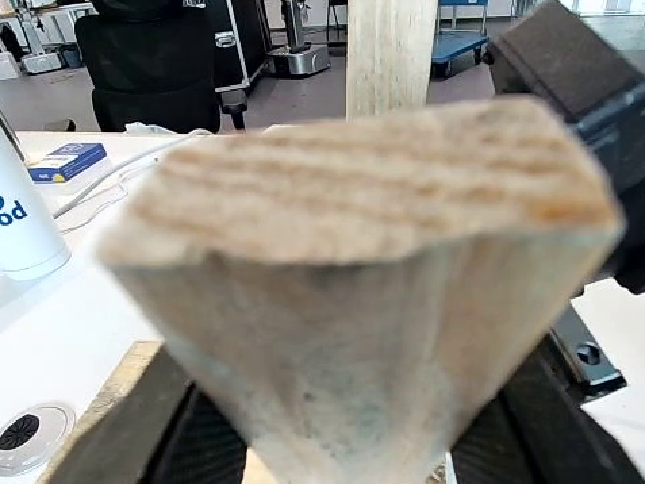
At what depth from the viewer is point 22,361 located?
0.36 m

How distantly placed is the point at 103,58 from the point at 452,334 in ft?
6.03

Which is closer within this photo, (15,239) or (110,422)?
(110,422)

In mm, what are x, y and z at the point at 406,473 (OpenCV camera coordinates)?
(17, 46, 76)

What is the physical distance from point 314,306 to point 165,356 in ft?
0.12

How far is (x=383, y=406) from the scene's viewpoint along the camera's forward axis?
0.06m

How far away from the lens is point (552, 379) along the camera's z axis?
0.06 meters

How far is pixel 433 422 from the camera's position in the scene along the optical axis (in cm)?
6.1

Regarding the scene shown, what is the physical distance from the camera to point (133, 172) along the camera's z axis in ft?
2.27

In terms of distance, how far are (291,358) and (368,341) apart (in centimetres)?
1.1

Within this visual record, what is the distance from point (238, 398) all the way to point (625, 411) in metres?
0.30

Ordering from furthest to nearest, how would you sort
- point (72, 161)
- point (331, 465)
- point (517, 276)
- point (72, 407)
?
1. point (72, 161)
2. point (72, 407)
3. point (331, 465)
4. point (517, 276)

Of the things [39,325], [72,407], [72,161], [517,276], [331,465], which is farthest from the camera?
[72,161]

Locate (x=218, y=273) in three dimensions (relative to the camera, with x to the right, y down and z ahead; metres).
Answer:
(-0.012, 0.004, 0.047)

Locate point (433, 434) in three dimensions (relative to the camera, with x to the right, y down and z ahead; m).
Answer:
(0.018, 0.032, 0.064)

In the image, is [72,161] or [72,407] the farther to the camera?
[72,161]

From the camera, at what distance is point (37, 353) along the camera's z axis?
1.197 feet

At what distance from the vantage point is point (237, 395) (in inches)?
2.30

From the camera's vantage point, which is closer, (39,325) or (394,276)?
(394,276)

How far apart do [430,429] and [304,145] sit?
1.88 inches

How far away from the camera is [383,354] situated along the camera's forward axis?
2.03 inches

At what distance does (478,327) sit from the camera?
49 mm

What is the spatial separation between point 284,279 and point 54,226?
525mm
